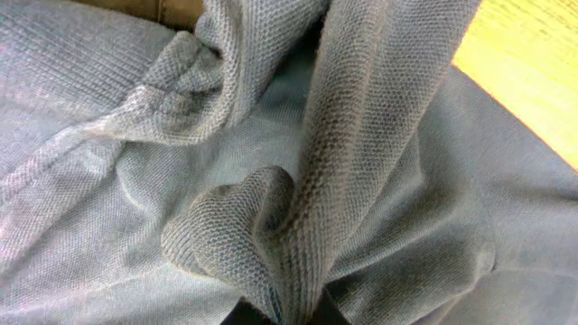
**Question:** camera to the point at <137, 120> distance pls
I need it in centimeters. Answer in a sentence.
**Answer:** The point at <137, 120> has a depth from the camera of 7.9 cm.

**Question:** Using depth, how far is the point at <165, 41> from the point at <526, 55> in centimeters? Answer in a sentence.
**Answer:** The direct distance between the point at <165, 41> and the point at <526, 55> works out to 19.1 cm.

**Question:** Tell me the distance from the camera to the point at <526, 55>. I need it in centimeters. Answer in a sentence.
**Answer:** By my estimate, the point at <526, 55> is 16.5 cm from the camera.

